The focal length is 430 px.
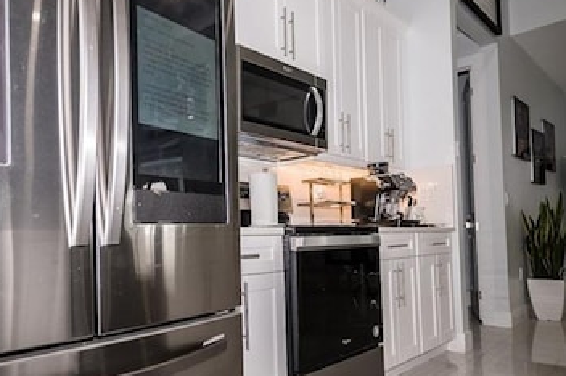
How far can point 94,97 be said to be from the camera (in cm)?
80

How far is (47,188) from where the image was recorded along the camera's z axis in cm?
72

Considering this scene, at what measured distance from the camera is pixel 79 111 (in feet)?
2.57

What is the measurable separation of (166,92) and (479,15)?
4.11m

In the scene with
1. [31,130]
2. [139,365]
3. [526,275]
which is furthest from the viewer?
[526,275]

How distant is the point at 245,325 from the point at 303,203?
143 centimetres

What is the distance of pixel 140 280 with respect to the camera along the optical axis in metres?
0.88

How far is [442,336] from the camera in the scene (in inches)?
130

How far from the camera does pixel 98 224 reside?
794 mm

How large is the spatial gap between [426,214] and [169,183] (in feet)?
10.1

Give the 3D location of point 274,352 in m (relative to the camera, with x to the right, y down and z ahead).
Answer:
(-0.05, 0.70, 1.82)

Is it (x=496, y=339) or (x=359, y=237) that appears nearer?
(x=359, y=237)

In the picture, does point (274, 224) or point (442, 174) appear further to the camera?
point (442, 174)

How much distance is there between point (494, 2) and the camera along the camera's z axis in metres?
4.79

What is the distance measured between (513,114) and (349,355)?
12.5 ft

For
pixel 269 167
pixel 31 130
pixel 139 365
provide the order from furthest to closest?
pixel 269 167 → pixel 139 365 → pixel 31 130

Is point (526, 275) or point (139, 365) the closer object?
point (139, 365)

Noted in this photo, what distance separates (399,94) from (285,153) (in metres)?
1.58

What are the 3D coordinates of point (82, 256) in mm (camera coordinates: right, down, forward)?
(-383, 131, 764)

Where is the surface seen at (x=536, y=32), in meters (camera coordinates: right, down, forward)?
(2.53, -1.58, 5.26)

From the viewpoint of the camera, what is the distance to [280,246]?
193 cm

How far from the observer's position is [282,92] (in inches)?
93.9

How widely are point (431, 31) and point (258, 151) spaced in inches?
82.8
